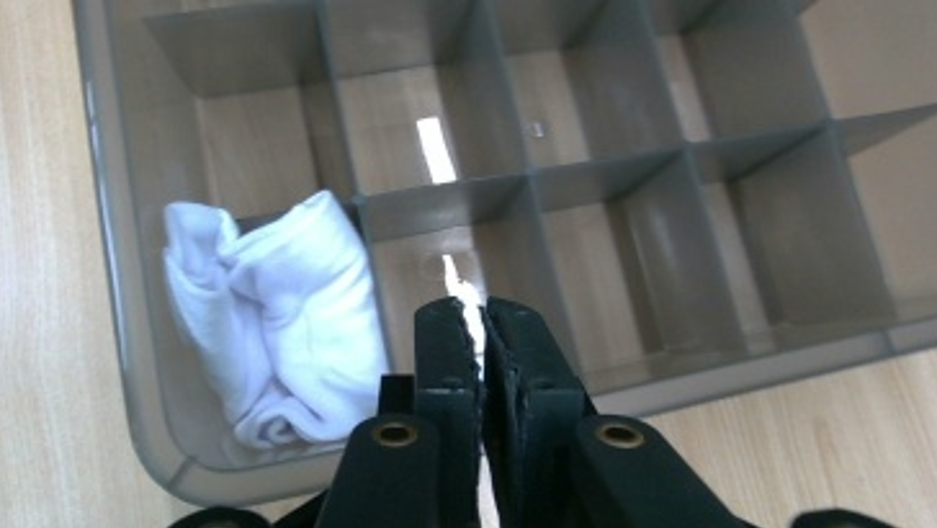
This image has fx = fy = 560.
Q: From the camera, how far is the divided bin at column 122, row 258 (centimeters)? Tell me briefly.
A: Maybe 14.5 centimetres.
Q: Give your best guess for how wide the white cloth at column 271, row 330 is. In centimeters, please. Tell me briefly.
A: I'd estimate 5.7 centimetres.
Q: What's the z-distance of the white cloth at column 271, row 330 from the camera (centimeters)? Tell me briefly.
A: That's 18.1 centimetres.
